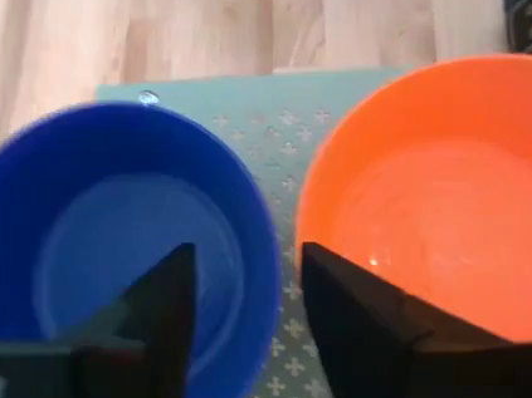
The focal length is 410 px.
Move the jaws to point at the orange bowl at (x=464, y=204): how far each way?
A. right by 82 mm, up by 1 mm
B. left by 82 mm, up by 1 mm
A
Measured only along the gripper's pointing direction, how far away from the fingertips is the orange bowl at (x=464, y=204)?
A. 42 mm
B. 25 mm
A
